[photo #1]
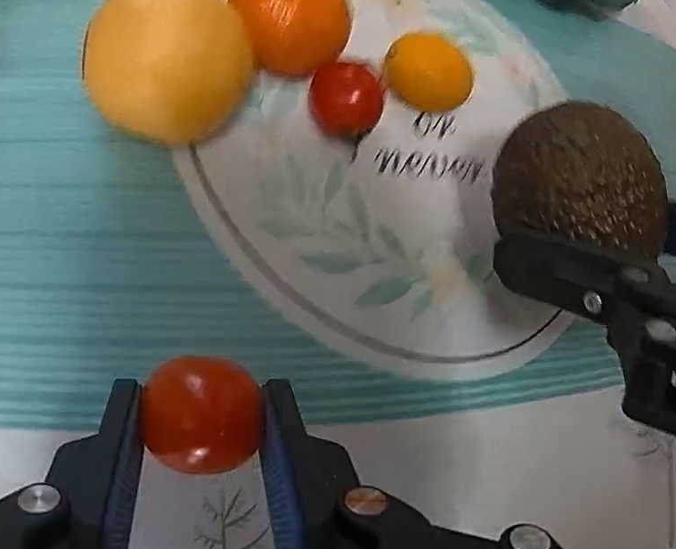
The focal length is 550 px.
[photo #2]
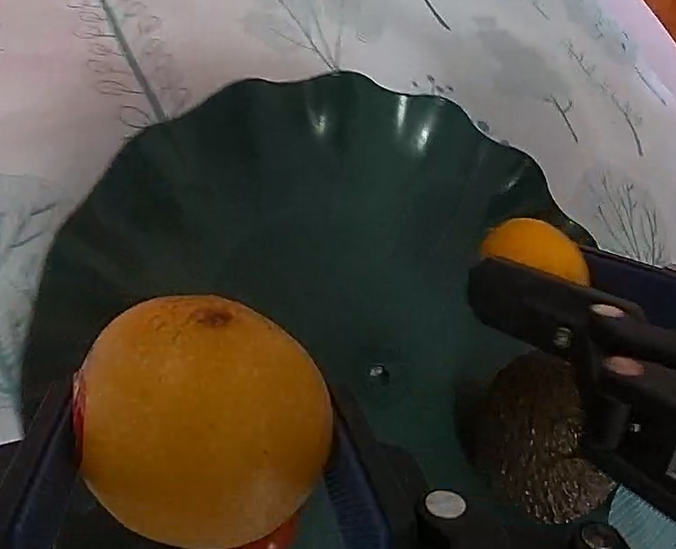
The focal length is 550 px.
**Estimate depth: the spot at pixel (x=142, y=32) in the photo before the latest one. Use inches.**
The camera is 5.2 inches from the spot at pixel (x=142, y=32) in the photo before the latest one.

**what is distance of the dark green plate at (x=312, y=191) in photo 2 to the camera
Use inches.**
It's 8.3 inches away.

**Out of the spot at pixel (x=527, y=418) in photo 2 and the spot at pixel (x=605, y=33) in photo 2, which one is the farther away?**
The spot at pixel (x=605, y=33) in photo 2, by depth.

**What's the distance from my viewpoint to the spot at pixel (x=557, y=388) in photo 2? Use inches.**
Roughly 6.7 inches.

